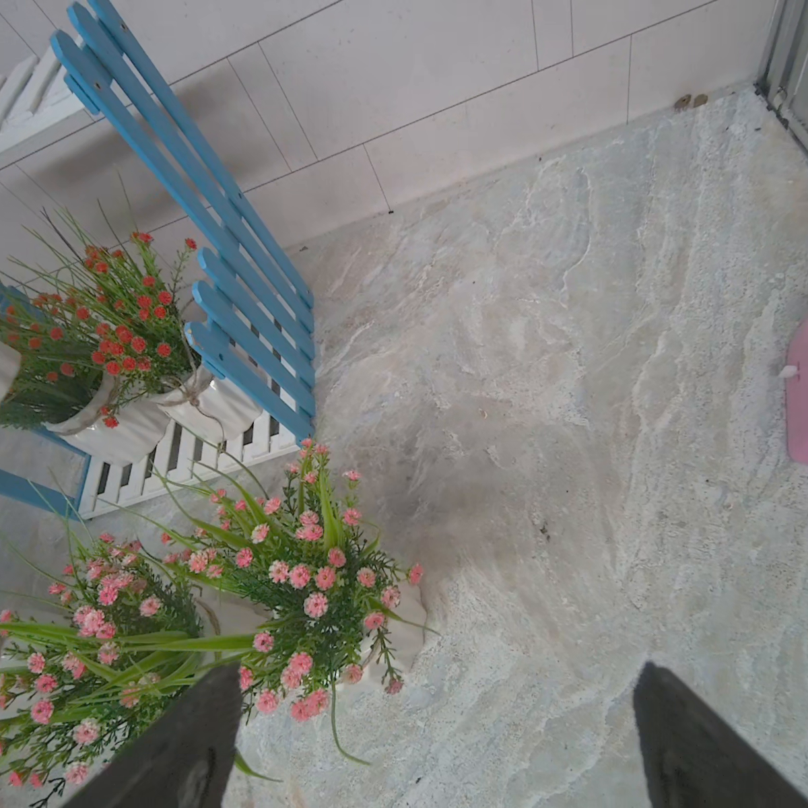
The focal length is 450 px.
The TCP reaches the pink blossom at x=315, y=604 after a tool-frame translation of 6.1 cm to the left, 8.3 cm down and 9.8 cm forward.
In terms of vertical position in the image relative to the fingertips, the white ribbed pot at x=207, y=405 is further up.
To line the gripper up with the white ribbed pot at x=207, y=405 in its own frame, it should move 21.9 cm to the left and 8.6 cm down.
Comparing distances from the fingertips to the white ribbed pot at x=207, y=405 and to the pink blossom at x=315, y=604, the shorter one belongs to the pink blossom.
